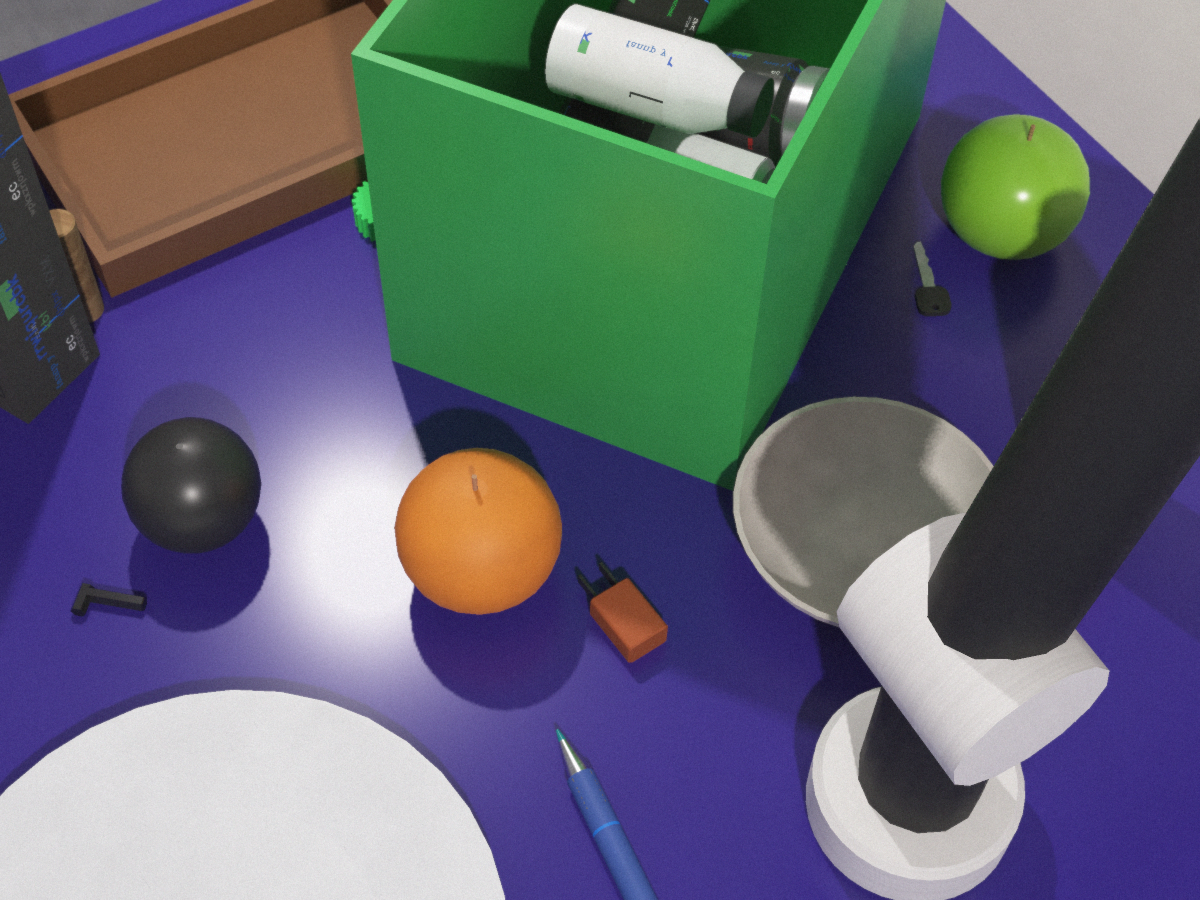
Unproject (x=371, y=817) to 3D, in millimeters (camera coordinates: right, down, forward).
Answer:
(-103, 166, 793)

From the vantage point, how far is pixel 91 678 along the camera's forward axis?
841 mm

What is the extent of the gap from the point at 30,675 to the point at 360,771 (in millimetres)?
172

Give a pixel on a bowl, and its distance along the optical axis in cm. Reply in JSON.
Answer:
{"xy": [847, 492], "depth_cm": 90.4}

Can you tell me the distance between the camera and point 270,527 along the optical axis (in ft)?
2.925

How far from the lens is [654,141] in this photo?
0.939 meters

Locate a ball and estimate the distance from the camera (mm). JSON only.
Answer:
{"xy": [191, 485], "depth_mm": 832}

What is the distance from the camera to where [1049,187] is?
945mm

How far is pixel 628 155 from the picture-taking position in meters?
0.746

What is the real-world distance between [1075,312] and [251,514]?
0.465 meters

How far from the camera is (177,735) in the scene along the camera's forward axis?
81.2 cm

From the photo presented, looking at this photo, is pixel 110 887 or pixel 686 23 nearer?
pixel 110 887

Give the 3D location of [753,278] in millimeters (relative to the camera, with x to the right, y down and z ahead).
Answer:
(67, -75, 773)

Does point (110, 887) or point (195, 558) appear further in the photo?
point (195, 558)

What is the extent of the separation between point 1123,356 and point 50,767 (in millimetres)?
516

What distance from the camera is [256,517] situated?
895 millimetres

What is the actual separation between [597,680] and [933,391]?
0.826 ft

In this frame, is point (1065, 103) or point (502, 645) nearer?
point (502, 645)

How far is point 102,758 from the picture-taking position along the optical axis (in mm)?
804
